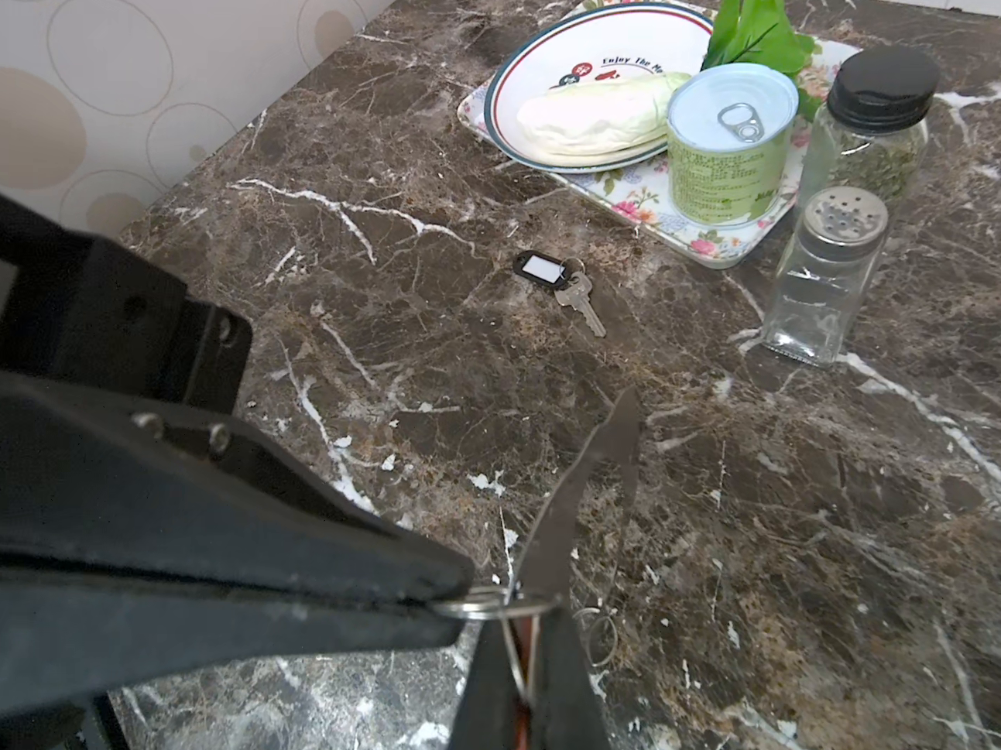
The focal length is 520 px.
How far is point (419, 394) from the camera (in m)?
0.344
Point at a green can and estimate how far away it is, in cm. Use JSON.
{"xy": [732, 111], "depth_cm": 31.4}
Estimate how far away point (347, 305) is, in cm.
40.3
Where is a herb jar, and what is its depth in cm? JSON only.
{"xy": [866, 146], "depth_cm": 25.0}
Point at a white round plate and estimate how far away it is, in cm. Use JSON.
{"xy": [629, 39], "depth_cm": 46.2}
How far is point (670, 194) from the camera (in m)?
0.367
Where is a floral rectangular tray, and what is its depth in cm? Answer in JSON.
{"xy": [629, 191], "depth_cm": 38.5}
